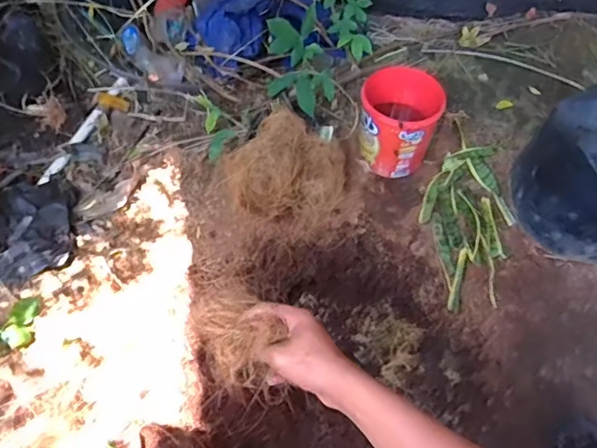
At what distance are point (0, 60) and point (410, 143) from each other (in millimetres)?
765

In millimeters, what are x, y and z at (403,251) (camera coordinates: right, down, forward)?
(177, 43, 919)

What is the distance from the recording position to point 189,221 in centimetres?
92.8

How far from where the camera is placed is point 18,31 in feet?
3.322

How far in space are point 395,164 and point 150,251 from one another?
0.463 metres

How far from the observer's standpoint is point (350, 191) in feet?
3.241

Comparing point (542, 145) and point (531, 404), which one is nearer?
point (531, 404)

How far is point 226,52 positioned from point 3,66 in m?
0.416

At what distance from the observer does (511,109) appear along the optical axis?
110.1cm

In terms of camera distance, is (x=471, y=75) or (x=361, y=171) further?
(x=471, y=75)

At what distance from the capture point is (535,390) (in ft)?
2.553

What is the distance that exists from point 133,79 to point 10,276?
1.522 ft

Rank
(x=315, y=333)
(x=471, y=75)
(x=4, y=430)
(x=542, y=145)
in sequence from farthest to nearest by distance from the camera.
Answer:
1. (x=471, y=75)
2. (x=542, y=145)
3. (x=4, y=430)
4. (x=315, y=333)

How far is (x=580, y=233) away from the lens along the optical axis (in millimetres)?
837

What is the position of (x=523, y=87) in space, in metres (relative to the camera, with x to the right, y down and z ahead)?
(0.492, -0.304, 1.151)

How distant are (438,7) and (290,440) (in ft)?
3.423

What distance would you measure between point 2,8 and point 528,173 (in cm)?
99.5

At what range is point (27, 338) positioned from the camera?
2.649ft

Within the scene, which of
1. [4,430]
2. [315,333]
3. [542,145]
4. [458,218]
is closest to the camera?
[315,333]

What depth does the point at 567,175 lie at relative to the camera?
30.00 inches

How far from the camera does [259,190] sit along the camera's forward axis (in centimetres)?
87.7

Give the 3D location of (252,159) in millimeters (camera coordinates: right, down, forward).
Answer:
(-78, -111, 887)

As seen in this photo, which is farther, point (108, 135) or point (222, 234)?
point (108, 135)
